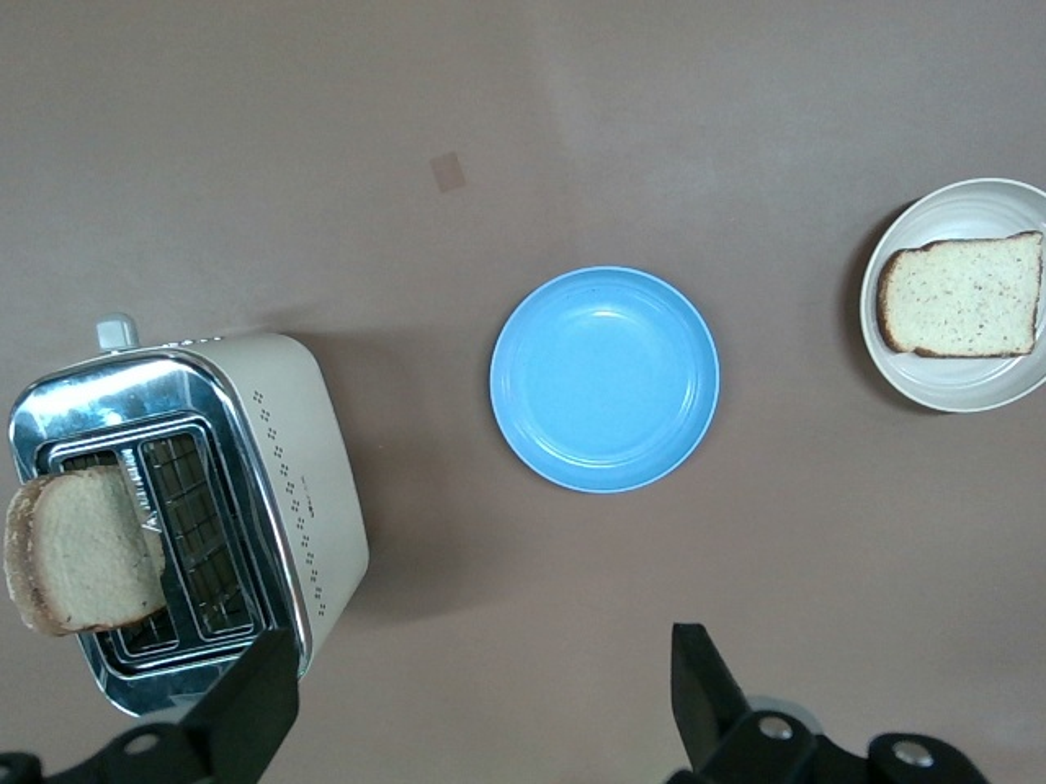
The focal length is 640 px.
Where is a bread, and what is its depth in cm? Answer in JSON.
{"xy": [956, 298], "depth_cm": 54.0}
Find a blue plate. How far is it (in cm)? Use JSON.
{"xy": [605, 368], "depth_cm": 56.3}
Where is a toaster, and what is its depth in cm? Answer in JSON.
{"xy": [219, 432], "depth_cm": 39.7}
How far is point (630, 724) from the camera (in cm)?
63.1
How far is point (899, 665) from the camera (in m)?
0.62
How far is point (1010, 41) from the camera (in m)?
0.53
